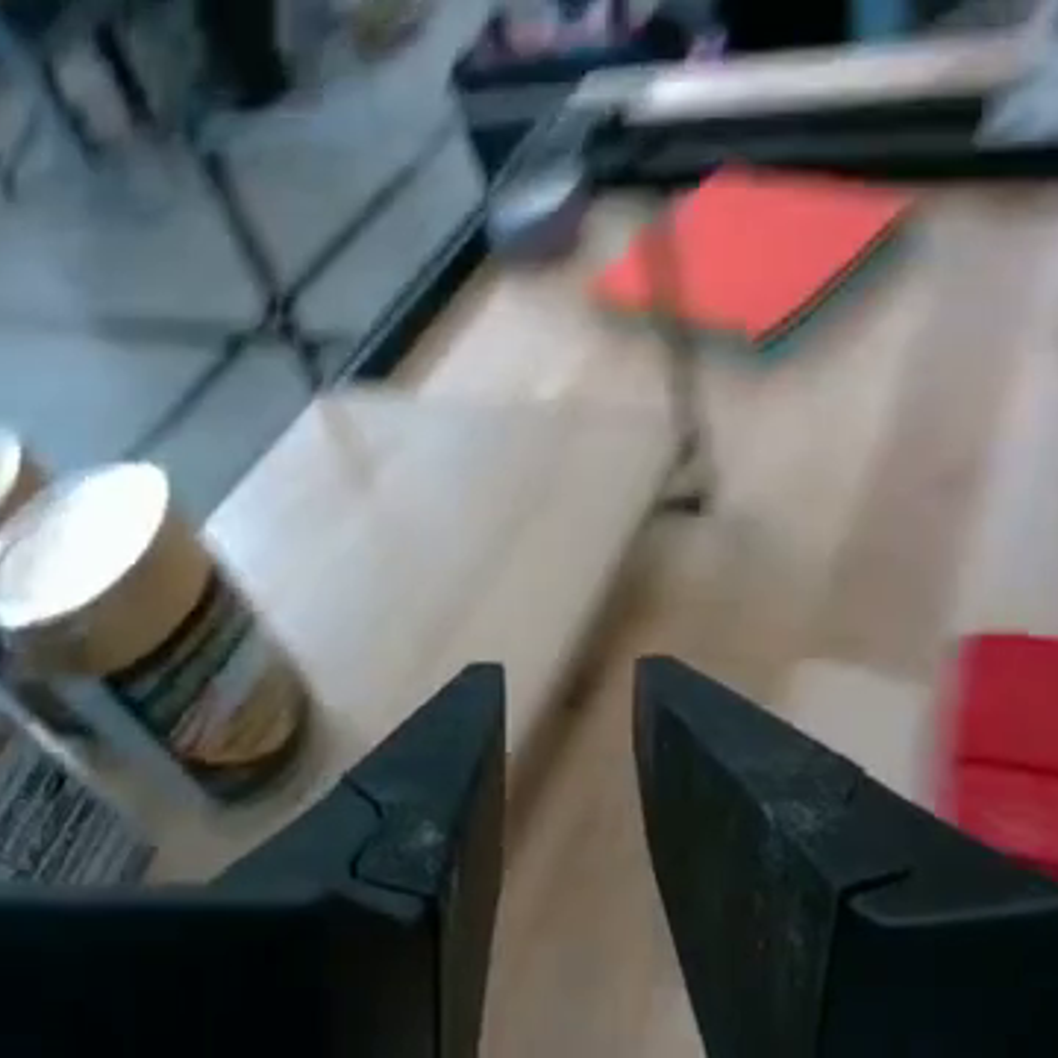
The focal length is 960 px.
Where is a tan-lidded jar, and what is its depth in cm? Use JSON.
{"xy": [107, 598], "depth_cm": 23.8}
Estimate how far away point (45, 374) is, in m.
2.70
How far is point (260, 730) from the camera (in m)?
0.29
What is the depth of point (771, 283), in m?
0.48
